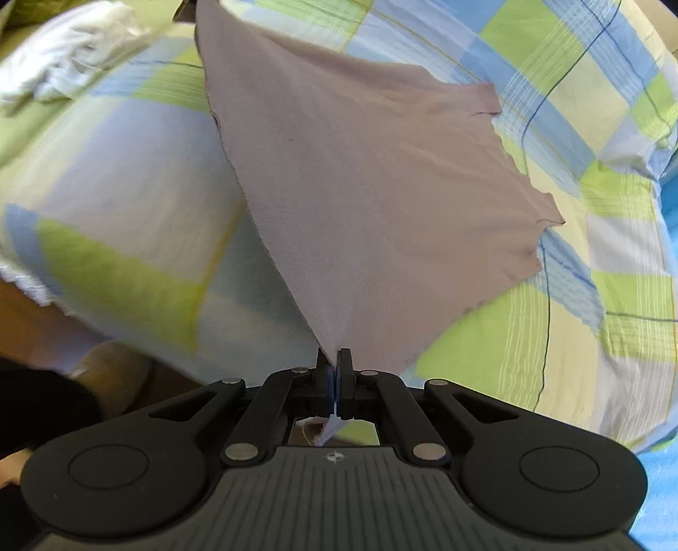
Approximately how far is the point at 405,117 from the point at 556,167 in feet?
1.345

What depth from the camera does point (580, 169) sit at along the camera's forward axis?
18.96 inches

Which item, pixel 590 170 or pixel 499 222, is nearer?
pixel 499 222

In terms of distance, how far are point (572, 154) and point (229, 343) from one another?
680 mm

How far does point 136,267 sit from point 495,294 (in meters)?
0.315

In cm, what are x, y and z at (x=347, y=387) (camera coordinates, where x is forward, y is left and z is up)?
(9.9, -0.3, -3.1)

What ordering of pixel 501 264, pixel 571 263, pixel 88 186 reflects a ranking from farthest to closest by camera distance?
pixel 571 263 > pixel 501 264 > pixel 88 186

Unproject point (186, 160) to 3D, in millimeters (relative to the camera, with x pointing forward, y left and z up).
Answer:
(220, 123, 105)

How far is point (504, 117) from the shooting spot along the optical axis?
45.3 centimetres

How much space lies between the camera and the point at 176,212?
8.05 inches

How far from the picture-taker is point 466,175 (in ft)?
1.007

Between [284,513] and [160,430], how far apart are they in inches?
1.41

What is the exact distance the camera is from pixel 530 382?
29.2cm

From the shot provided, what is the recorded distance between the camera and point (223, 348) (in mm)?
207

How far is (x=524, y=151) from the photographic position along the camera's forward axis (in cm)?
46.2

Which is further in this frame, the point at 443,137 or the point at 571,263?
the point at 571,263

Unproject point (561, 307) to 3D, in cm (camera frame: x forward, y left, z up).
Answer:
(35.0, -29.8, -2.4)

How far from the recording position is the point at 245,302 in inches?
8.11

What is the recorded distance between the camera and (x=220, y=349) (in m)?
0.208

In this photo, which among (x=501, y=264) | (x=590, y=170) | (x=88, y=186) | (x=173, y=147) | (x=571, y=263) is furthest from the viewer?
(x=590, y=170)

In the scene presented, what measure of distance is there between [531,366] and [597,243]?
1.118 feet

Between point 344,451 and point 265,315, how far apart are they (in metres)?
0.160

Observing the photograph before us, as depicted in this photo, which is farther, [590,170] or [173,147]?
[590,170]
